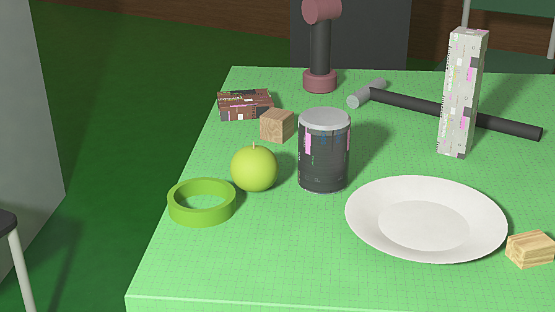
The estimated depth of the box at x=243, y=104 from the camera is 114 cm.
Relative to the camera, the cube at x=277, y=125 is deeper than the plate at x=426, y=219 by 19 cm.
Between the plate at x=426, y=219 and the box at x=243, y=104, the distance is 42 cm.
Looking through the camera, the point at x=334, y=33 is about 277 cm away.
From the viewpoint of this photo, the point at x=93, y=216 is 253 cm away.
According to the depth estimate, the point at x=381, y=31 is 274 cm from the camera.
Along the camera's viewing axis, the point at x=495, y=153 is 102 cm out.
